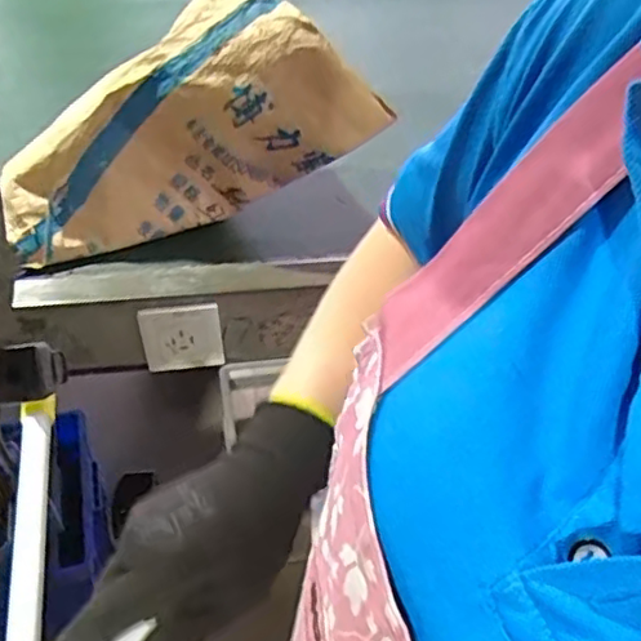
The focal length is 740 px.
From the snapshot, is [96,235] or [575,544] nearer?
[575,544]

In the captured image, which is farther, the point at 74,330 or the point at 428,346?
the point at 74,330

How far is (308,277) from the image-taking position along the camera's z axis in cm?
84.7

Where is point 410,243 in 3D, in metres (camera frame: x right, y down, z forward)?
(0.051, -0.044, 0.424)

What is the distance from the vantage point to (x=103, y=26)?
4.905ft

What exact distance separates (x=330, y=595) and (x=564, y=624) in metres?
0.09

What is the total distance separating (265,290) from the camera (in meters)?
0.83

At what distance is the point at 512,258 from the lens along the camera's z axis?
0.756 ft

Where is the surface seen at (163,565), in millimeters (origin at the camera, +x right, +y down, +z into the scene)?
(-72, 112, 335)

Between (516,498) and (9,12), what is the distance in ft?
5.40

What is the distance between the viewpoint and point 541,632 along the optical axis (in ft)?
0.60

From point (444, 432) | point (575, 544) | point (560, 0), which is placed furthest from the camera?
point (560, 0)

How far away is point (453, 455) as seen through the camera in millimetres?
212

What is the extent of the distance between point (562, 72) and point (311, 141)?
1.957 feet

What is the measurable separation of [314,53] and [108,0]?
3.175 feet

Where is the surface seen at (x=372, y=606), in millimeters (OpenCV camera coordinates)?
(16, 87, 223)

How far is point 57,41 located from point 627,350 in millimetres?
1508

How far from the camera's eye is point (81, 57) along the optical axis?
4.830 ft

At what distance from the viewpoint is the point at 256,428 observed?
404 mm

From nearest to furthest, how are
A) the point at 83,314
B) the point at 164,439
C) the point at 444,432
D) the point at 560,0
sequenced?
the point at 444,432
the point at 560,0
the point at 83,314
the point at 164,439

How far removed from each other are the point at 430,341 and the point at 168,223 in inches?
27.85

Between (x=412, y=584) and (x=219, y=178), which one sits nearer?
(x=412, y=584)

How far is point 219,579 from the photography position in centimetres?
35.0
